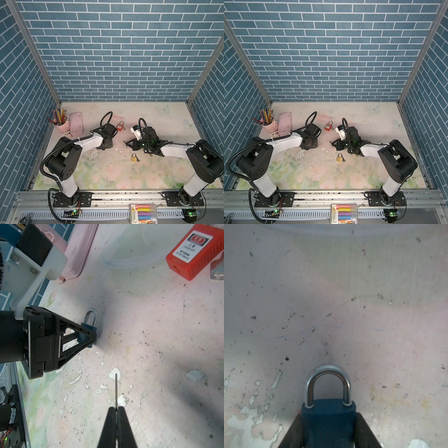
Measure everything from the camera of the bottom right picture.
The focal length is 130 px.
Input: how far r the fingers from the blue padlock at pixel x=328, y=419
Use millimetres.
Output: 16
